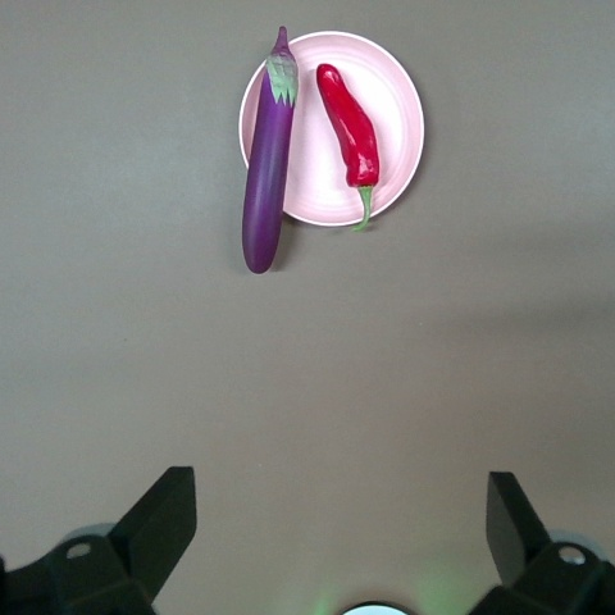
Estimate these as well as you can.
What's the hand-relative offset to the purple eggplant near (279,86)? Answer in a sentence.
The purple eggplant near (279,86) is 83 mm to the left, 258 mm up and 351 mm forward.

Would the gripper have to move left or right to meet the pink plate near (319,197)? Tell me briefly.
Going by the photo, left.

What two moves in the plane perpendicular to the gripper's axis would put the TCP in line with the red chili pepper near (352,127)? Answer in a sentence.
Aligning the claw with the red chili pepper near (352,127) in gripper coordinates takes 11 mm to the left and 223 mm up.

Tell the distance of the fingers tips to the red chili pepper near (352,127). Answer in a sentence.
I estimate 431 mm.

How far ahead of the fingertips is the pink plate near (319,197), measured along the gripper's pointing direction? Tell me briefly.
Approx. 415 mm.

